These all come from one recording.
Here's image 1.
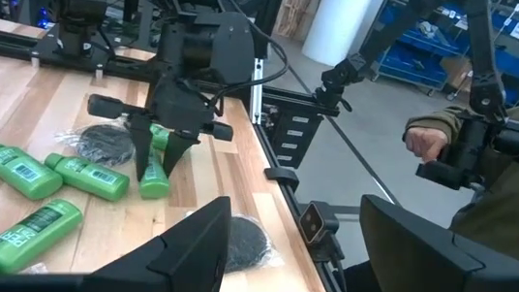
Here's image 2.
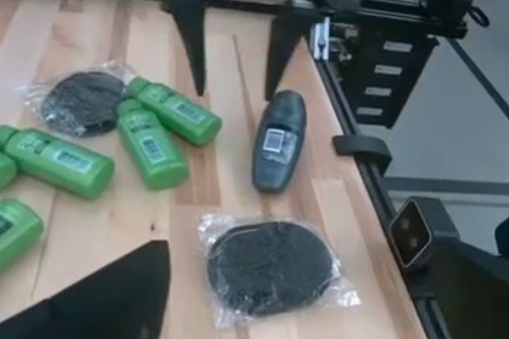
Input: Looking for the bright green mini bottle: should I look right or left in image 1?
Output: left
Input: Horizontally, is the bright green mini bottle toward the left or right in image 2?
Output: left
